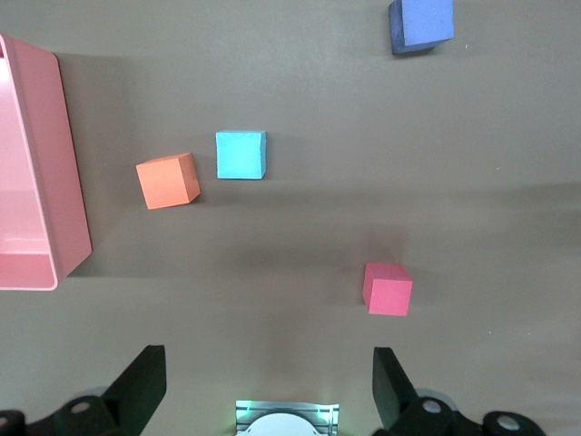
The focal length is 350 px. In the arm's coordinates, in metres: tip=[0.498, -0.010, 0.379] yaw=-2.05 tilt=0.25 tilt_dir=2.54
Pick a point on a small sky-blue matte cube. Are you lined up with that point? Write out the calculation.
Small sky-blue matte cube: at (420, 23)
Spot straight below the gripper: (293, 179)
Error right in the image ≈ 0.156 m
Error up in the image ≈ 0.196 m
Image right, in the arm's axes = (cos(yaw), sin(yaw)) = (cos(-2.05), sin(-2.05)) = (-0.461, -0.887)
Image up, in the arm's axes = (-sin(yaw), cos(yaw)) = (0.887, -0.461)
Move = error right × image right + error up × image up = 0.156 × (-0.461, -0.887) + 0.196 × (0.887, -0.461) = (0.102, -0.229) m
New position = tip + move = (0.498, -0.010) + (0.102, -0.229) = (0.600, -0.239) m
Length of the move = √(0.102² + (-0.229)²) = 0.251 m
Lined up (within 0.02 m)? 0.251 ≥ 0.02, so no
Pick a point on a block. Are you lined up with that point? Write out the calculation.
Block: at (168, 179)
Spot straight below the gripper: (293, 179)
Error right in the image ≈ -0.165 m
Error up in the image ≈ 0.016 m
Image right, in the arm's axes = (cos(yaw), sin(yaw)) = (cos(-2.05), sin(-2.05)) = (-0.461, -0.887)
Image up, in the arm's axes = (-sin(yaw), cos(yaw)) = (0.887, -0.461)
Move = error right × image right + error up × image up = -0.165 × (-0.461, -0.887) + 0.016 × (0.887, -0.461) = (0.090, 0.139) m
New position = tip + move = (0.498, -0.010) + (0.090, 0.139) = (0.588, 0.129) m
Length of the move = √(0.090² + 0.139²) = 0.166 m
Lined up (within 0.02 m)? 0.166 ≥ 0.02, so no
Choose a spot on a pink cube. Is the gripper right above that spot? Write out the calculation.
Pink cube: at (388, 282)
Spot straight below the gripper: (293, 179)
Error right in the image ≈ 0.137 m
Error up in the image ≈ -0.142 m
Image right, in the arm's axes = (cos(yaw), sin(yaw)) = (cos(-2.05), sin(-2.05)) = (-0.461, -0.887)
Image up, in the arm's axes = (-sin(yaw), cos(yaw)) = (0.887, -0.461)
Move = error right × image right + error up × image up = 0.137 × (-0.461, -0.887) + (-0.142) × (0.887, -0.461) = (-0.189, -0.056) m
New position = tip + move = (0.498, -0.010) + (-0.189, -0.056) = (0.309, -0.066) m
Length of the move = √((-0.189)² + (-0.056)²) = 0.197 m
Lined up (within 0.02 m)? 0.197 ≥ 0.02, so no
